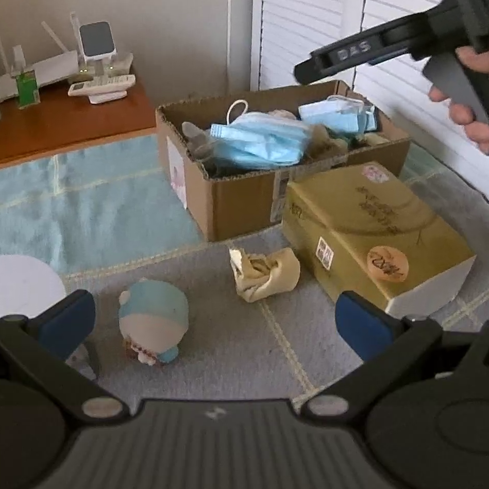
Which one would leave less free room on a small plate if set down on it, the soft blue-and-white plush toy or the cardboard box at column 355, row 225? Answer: the cardboard box
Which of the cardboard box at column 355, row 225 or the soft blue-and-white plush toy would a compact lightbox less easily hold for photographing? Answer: the cardboard box
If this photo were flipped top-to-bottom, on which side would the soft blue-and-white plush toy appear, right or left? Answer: left
